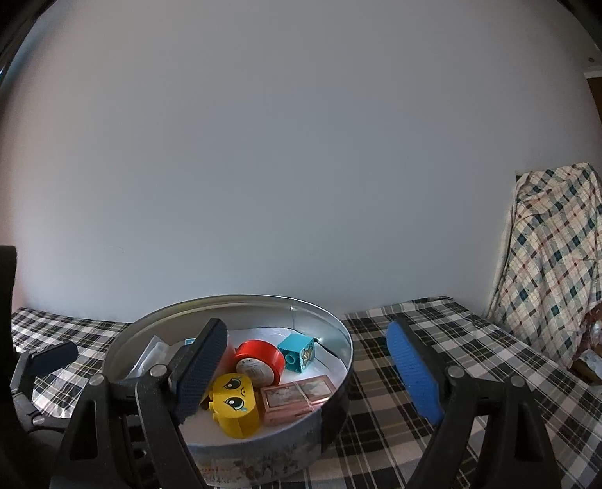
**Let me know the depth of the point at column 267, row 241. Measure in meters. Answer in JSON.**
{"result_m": 0.364}

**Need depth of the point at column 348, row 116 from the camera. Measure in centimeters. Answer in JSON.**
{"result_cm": 34.5}

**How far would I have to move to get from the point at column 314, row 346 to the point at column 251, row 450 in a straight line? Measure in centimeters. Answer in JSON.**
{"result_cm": 19.6}

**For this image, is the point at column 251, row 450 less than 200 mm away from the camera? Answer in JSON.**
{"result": true}

